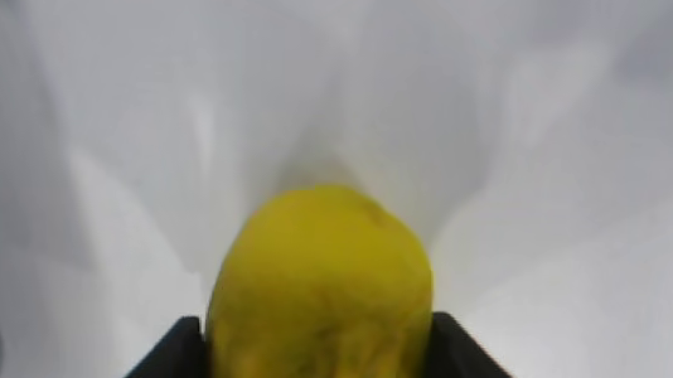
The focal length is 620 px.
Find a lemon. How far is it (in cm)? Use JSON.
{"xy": [322, 304], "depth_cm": 10.7}
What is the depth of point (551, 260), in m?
0.13
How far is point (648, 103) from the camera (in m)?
0.12
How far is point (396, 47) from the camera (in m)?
0.12
